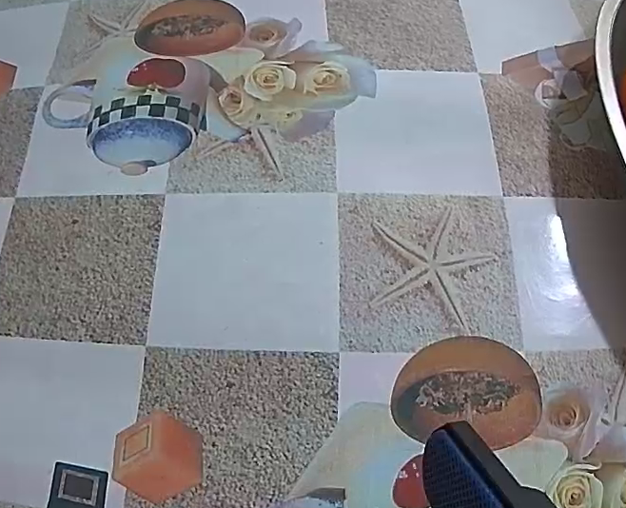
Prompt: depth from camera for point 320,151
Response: Approximately 23.2 cm.

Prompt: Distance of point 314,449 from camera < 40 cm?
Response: Yes

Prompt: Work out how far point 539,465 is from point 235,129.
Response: 17.4 cm or so.

